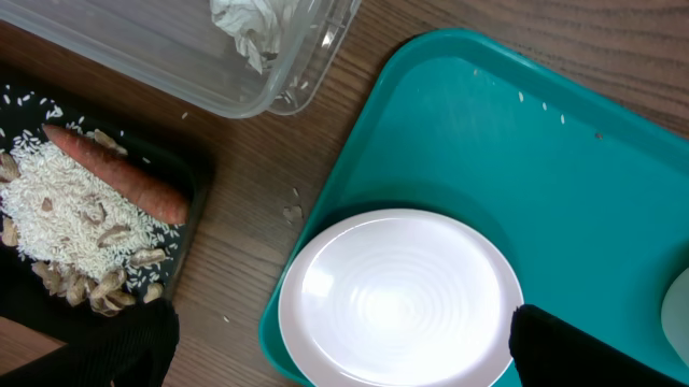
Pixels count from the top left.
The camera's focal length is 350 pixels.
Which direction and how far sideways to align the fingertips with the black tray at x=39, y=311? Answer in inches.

left by 10.5

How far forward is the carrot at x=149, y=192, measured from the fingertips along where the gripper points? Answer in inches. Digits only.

5.9

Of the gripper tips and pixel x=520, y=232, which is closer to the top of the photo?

pixel x=520, y=232

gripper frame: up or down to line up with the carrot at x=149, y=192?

down

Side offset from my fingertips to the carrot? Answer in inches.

left by 5.5

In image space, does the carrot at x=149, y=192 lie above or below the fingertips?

above

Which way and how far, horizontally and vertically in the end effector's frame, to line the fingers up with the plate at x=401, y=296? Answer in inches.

right by 1.8, down by 5.0

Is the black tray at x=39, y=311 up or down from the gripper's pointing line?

down

